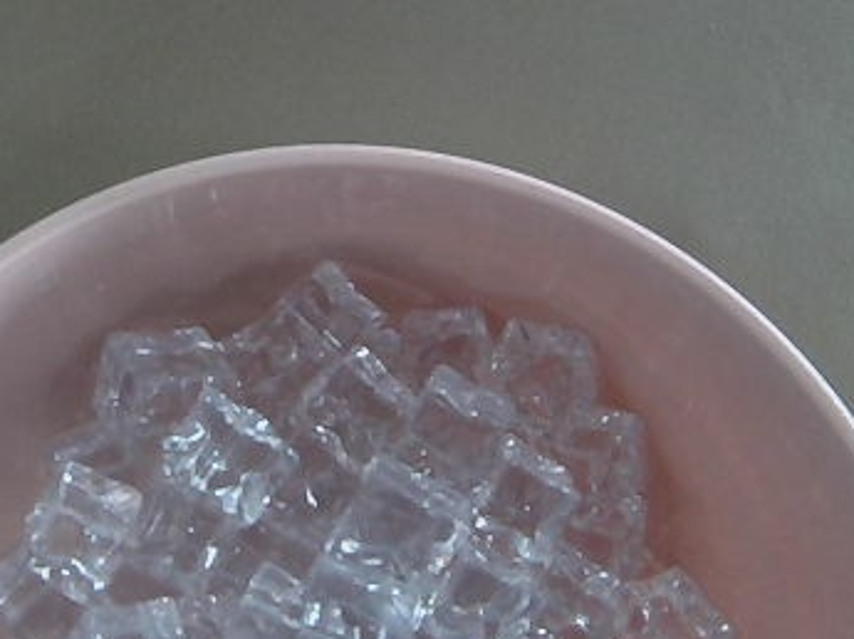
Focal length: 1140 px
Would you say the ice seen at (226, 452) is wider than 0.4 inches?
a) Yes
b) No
a
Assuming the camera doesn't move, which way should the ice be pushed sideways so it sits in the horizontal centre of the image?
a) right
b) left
a
